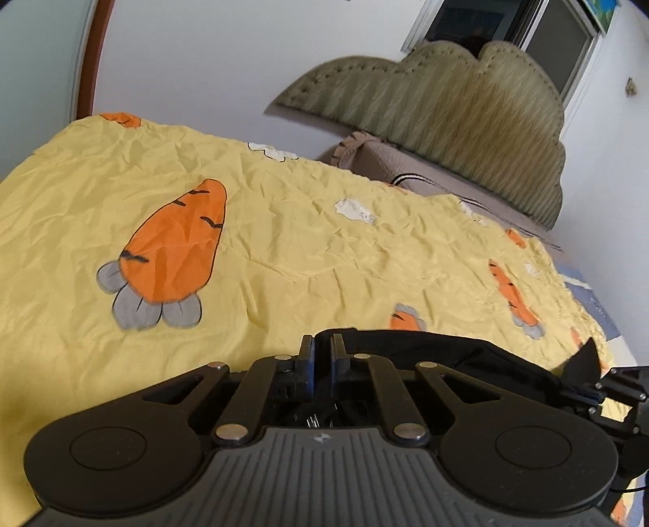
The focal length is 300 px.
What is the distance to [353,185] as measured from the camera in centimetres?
55.7

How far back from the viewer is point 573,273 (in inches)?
48.95

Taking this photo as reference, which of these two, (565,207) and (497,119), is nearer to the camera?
(497,119)

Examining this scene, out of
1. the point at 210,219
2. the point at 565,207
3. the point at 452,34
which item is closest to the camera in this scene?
the point at 210,219

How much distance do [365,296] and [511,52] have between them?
57.29 inches

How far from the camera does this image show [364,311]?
0.323 m

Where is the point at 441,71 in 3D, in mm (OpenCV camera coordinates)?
(496, -816, 983)

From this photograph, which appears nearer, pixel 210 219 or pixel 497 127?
pixel 210 219

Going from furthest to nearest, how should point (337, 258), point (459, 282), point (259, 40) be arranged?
point (259, 40), point (459, 282), point (337, 258)

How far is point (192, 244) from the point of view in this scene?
283 mm

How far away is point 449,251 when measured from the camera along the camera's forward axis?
526mm

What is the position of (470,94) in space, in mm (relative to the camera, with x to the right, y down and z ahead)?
(668, -783, 1066)

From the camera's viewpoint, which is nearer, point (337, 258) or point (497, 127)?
point (337, 258)

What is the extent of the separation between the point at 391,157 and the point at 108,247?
3.241 ft

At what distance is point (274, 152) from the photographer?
1.754 feet

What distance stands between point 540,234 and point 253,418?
1.906m

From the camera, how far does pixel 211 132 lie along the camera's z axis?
3.427ft

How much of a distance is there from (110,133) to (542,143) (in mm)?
1959

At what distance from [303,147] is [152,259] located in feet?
3.473

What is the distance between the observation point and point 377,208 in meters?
0.520

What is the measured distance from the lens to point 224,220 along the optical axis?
0.331 meters

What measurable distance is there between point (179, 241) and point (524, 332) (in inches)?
21.43

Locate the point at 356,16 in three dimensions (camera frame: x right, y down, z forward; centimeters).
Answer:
(13.1, -94.3, 83.0)
